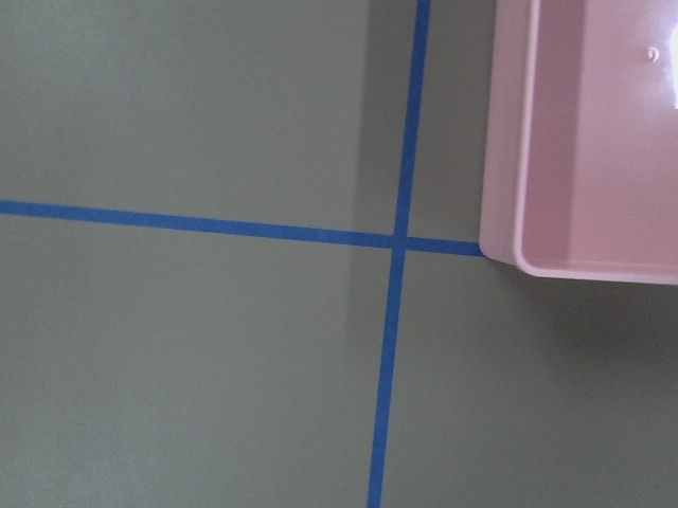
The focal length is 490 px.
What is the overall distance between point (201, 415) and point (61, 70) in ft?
0.906

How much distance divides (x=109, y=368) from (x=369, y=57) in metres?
0.300

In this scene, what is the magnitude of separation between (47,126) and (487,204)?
325mm

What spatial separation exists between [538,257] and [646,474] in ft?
0.596

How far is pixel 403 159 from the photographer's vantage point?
0.364 metres

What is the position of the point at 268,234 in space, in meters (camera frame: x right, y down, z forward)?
(-0.052, -0.017, 0.364)

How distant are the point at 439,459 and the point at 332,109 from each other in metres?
0.271

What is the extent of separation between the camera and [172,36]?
0.364m

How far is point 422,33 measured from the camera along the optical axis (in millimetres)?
364

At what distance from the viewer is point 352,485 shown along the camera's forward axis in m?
0.364

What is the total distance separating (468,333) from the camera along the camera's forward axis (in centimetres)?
36.4

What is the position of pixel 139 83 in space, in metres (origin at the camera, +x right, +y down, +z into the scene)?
(-0.148, -0.129, 0.364)

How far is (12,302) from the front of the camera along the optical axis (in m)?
0.364

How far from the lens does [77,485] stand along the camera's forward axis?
0.364 m

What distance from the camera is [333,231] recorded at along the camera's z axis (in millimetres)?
364

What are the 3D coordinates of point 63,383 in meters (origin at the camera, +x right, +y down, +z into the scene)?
(-0.205, 0.094, 0.364)

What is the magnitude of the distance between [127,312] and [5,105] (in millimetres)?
179

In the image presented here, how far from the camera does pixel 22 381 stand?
0.364 m
